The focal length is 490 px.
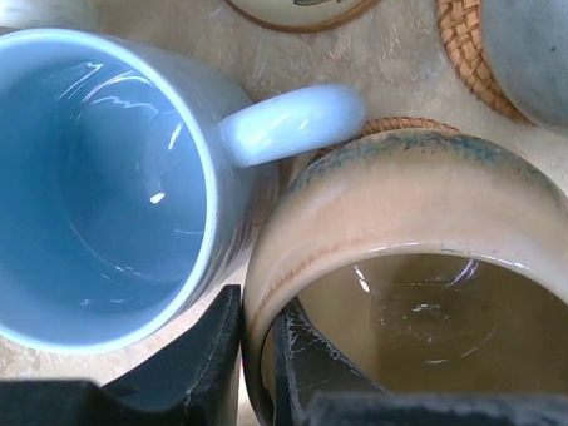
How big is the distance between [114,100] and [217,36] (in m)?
0.052

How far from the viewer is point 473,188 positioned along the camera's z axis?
110mm

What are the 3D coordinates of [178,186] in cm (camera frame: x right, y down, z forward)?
(-4.6, -1.2, 21.4)

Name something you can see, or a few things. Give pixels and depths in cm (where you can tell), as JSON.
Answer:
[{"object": "tan cup", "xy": [431, 247], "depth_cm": 10.1}, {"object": "woven coaster", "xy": [410, 123]}, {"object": "light blue cup", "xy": [55, 184], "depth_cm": 20.2}]

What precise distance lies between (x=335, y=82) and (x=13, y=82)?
121 millimetres

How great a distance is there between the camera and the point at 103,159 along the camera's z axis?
21.2cm

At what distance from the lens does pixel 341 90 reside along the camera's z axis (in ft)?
0.460

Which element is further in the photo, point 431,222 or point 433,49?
point 433,49

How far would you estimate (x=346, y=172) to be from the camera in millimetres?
125

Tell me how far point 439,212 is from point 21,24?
0.127 metres

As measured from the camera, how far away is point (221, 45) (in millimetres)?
211

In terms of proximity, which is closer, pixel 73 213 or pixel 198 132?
pixel 198 132

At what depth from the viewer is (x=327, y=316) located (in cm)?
17.5

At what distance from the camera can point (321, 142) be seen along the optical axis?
0.137m

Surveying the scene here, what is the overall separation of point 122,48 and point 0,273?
8.5 centimetres

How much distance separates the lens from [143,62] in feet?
0.409

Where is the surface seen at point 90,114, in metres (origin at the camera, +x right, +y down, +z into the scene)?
(-0.081, -0.042, 0.206)
